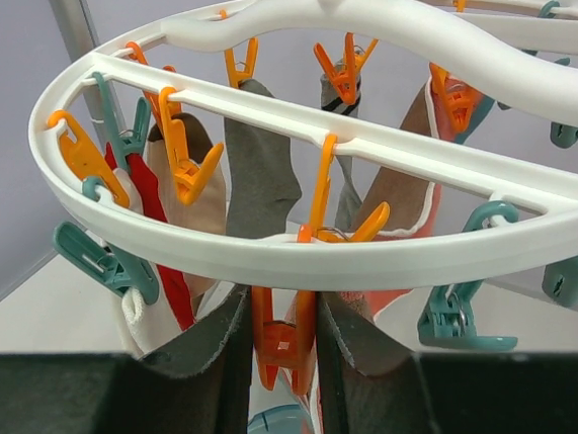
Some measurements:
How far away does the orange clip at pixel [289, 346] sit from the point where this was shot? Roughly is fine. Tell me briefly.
0.14 m or so.
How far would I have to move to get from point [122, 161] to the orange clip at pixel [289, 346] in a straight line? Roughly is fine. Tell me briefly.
About 0.14 m.
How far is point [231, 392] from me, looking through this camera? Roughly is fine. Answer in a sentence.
Its depth is about 0.08 m.
